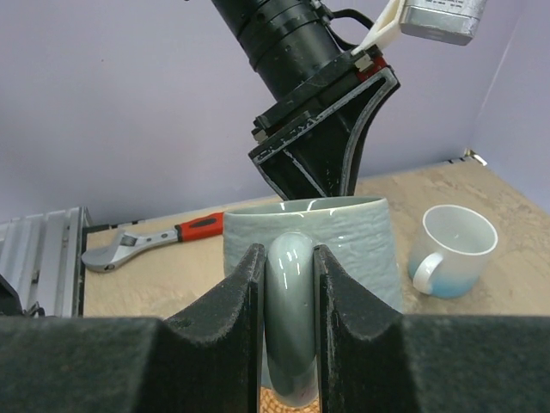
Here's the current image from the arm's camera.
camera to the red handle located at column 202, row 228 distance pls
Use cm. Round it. approx. 53 cm
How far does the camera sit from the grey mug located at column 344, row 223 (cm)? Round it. approx. 17 cm
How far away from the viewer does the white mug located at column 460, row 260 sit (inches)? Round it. approx. 16 in
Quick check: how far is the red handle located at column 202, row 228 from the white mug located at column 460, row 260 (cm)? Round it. approx. 34 cm
